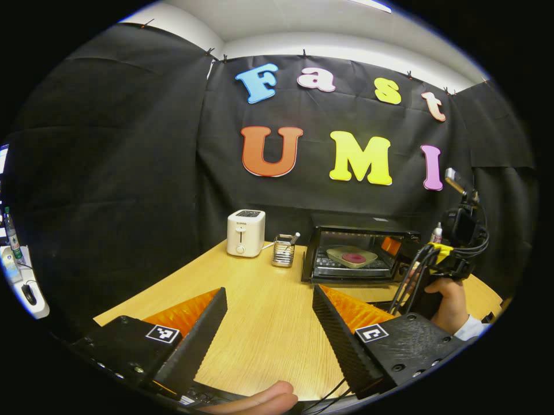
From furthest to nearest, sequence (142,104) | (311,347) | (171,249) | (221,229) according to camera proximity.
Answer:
(221,229), (171,249), (142,104), (311,347)

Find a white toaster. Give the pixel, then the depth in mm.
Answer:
(246, 232), 606 mm

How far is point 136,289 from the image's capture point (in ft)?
1.902

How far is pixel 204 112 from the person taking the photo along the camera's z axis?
2.670 ft

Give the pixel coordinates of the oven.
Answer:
[357, 253]

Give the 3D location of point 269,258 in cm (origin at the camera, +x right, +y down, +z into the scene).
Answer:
(-2.5, 20.5, 63.0)

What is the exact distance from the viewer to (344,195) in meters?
0.824

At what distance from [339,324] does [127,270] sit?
0.856 m

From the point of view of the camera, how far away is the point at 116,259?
1.674ft

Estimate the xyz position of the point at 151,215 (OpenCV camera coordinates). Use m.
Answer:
(-0.538, 0.035, 0.661)

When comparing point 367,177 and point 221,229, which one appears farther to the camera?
point 221,229

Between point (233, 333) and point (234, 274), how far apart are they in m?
0.244

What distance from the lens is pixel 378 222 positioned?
524 mm

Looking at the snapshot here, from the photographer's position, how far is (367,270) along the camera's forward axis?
47.1 centimetres

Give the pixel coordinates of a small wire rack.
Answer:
(283, 251)

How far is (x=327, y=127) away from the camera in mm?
829

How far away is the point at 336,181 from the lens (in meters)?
0.830

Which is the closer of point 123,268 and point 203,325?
point 203,325

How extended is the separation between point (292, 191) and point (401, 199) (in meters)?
0.563

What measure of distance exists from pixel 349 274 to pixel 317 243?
0.501ft
